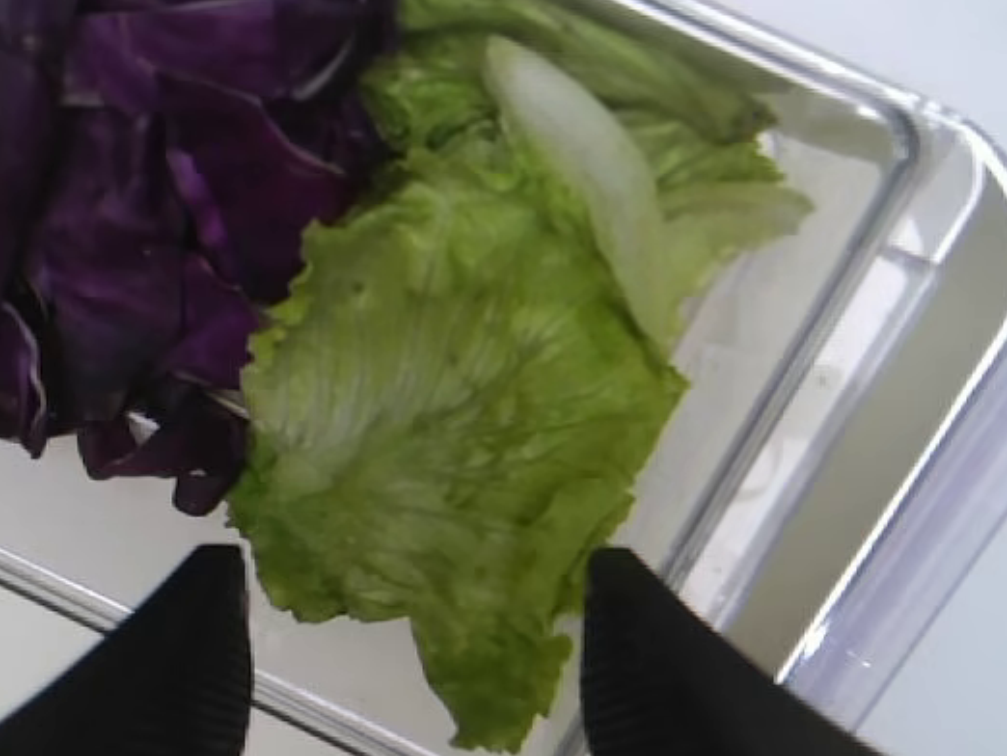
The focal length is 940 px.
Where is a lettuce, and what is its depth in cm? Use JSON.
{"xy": [452, 392], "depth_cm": 17.8}
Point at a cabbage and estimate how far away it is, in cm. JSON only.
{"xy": [49, 180], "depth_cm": 17.7}
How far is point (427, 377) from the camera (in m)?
0.179
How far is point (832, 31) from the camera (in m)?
0.176
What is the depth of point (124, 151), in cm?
17.4
